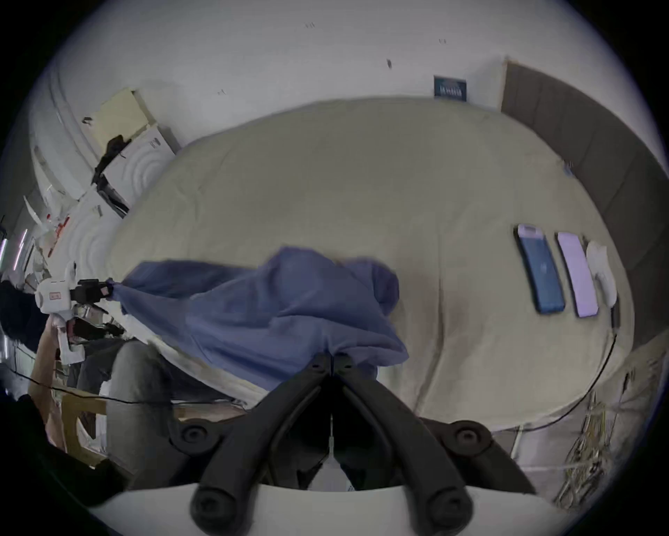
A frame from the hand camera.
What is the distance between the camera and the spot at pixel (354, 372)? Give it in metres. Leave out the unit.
0.084
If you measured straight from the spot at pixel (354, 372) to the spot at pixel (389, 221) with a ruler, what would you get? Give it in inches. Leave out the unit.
9.9
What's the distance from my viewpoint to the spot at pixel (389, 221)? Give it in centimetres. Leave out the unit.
29.2
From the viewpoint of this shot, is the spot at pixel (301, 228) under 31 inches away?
Yes.
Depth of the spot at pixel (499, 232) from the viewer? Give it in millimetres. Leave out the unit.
244
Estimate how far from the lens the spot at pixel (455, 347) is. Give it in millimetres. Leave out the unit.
190
